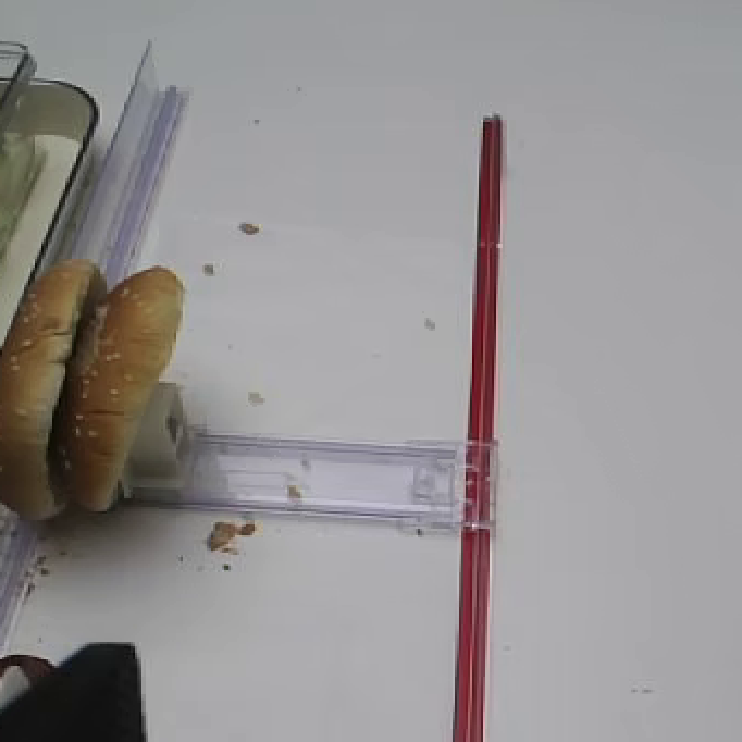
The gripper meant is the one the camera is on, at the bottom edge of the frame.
Prompt: Along the approach vector, what's the offset from the TCP to the sesame bun seen at x=31, y=368?
Response: 0.21 m

Prompt: The sesame bun seen at x=31, y=368, left or right of the fingertips, and how much?
Response: 0.13 m left

